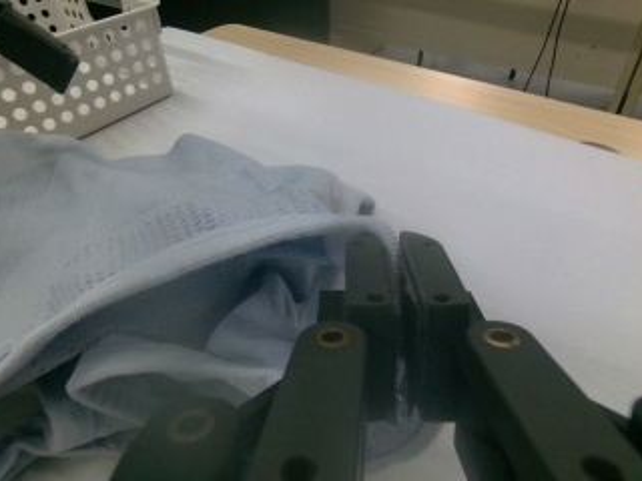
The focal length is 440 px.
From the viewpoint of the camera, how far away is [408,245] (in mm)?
103

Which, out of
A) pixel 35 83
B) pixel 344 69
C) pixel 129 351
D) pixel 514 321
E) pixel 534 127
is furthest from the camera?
pixel 344 69

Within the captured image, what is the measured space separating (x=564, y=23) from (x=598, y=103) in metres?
0.267

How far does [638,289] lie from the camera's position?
0.222 meters

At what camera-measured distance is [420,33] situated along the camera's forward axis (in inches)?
58.42

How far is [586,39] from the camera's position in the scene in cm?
118.5

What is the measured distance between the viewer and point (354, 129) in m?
0.366

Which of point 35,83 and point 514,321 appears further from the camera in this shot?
point 35,83

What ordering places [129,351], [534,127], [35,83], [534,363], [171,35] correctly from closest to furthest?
1. [534,363]
2. [129,351]
3. [35,83]
4. [534,127]
5. [171,35]

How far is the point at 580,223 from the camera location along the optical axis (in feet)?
0.859

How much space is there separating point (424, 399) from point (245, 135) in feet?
1.075

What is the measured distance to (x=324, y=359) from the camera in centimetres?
6.4

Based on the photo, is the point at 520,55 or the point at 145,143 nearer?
the point at 145,143

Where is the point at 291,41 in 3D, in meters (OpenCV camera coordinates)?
(-0.038, -0.266, 0.582)

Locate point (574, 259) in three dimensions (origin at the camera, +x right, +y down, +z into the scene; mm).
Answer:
(147, 11, 242)

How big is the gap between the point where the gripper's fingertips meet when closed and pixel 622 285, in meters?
0.187

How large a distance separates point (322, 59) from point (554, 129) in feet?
0.934

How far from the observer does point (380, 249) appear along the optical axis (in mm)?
103

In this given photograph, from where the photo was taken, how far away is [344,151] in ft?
1.123

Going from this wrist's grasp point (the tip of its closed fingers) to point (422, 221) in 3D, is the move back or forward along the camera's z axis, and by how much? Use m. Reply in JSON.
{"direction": "forward", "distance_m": 0.166}

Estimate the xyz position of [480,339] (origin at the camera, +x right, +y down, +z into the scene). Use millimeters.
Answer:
(25, 16, 67)

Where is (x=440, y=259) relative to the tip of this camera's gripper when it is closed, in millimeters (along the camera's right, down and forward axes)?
(10, -4, -18)

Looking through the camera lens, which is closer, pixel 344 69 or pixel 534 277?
pixel 534 277

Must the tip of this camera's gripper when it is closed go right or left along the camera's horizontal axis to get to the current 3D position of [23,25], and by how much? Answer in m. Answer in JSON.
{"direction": "left", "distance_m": 0.165}

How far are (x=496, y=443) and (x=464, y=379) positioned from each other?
0.044ft

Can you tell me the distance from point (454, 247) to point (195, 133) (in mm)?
246

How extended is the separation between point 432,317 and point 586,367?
0.539ft
